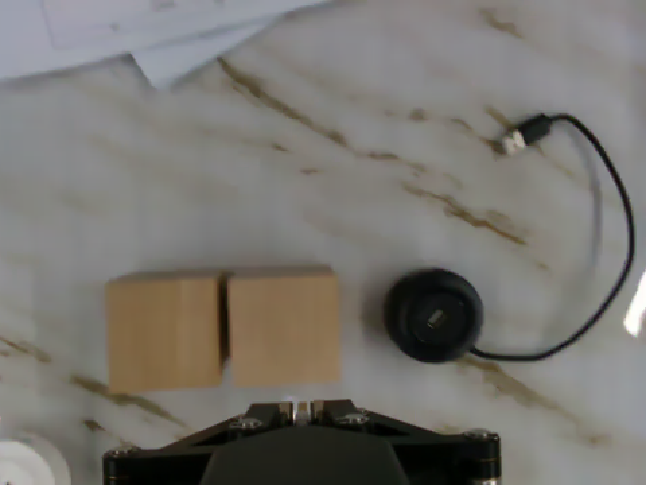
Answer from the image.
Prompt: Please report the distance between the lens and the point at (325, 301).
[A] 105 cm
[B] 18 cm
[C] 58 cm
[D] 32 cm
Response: D

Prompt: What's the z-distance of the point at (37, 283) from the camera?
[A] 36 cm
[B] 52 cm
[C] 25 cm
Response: A

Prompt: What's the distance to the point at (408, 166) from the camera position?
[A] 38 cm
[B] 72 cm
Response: A

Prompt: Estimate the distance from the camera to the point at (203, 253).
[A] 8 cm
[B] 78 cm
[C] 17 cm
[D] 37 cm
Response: D

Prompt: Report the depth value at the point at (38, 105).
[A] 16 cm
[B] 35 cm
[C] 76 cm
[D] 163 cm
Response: B

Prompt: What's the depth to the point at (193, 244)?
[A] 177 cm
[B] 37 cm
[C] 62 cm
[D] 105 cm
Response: B

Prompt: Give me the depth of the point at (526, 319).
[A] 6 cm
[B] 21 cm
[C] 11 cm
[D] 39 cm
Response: D

